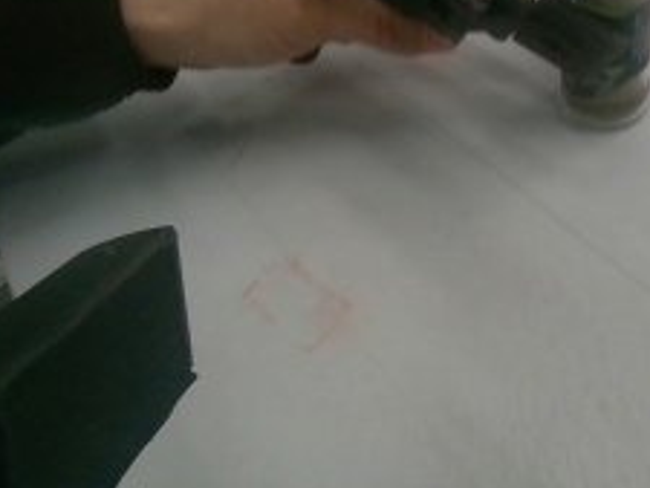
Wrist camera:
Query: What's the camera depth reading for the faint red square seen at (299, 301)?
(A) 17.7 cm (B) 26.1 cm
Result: (B)
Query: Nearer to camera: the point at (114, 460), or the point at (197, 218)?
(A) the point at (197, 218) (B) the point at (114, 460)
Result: (B)
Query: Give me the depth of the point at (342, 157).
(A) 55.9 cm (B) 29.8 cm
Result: (B)
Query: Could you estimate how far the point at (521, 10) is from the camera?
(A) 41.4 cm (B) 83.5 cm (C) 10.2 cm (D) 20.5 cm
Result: (D)
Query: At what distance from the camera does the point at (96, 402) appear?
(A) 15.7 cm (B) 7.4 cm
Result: (B)
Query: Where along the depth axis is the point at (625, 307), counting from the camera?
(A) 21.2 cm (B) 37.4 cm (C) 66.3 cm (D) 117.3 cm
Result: (A)
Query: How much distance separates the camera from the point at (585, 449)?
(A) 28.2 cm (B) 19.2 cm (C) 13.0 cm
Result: (B)
